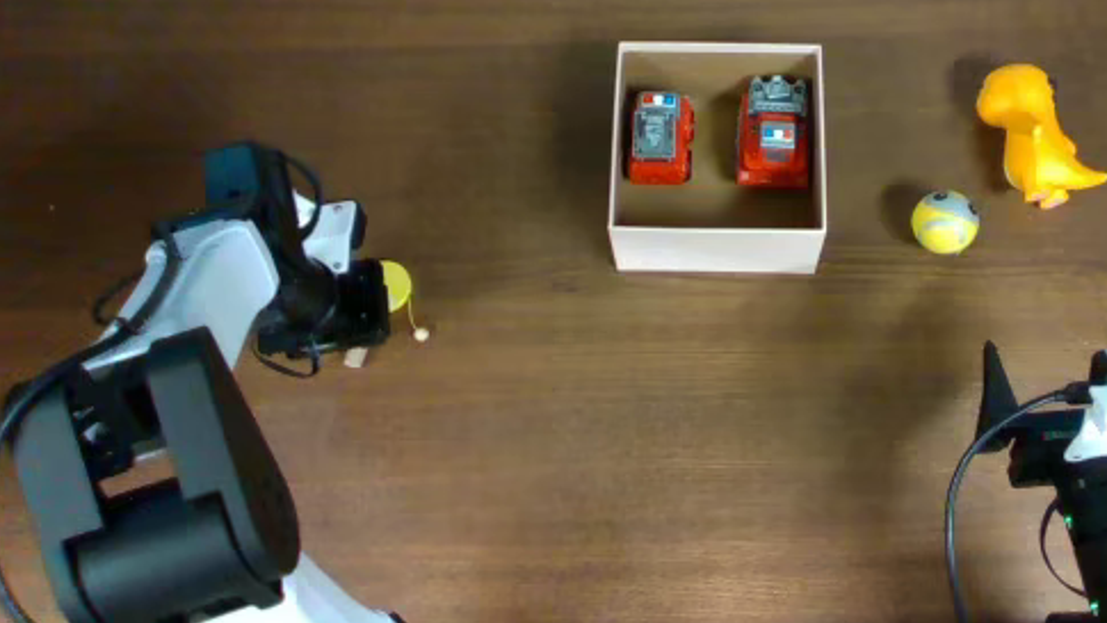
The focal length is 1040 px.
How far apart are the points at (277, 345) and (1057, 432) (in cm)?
59.7
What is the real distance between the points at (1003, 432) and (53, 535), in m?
0.559
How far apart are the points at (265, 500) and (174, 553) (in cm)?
4.3
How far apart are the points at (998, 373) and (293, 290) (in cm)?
50.9
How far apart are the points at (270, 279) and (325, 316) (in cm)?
15.0
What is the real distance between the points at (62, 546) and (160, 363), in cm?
8.9
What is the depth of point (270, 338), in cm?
83.9
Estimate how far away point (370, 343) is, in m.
0.851
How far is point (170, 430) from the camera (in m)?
0.472
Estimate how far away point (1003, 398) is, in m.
0.723
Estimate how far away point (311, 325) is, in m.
0.799
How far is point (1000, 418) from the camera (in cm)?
70.9
